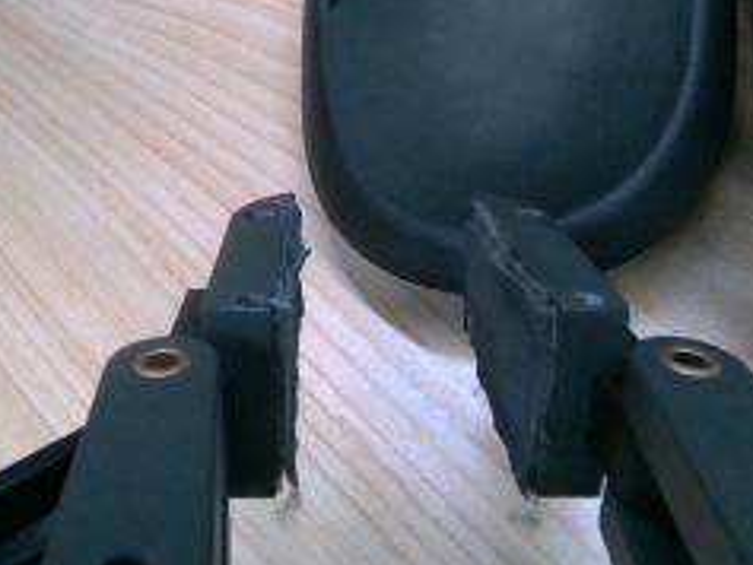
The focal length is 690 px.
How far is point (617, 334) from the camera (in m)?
0.073
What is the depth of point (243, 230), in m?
0.091
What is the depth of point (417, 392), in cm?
13.9
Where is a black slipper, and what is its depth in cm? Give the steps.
Position in the image: (519, 36)
Edges: (306, 61), (732, 61)
Apparent size = 732 - 306 = 426 px
Actual size ≈ 8.8 cm
Distance = focal length × actual size / apparent size = 690 × 8.8 / 426 = 14.3 cm
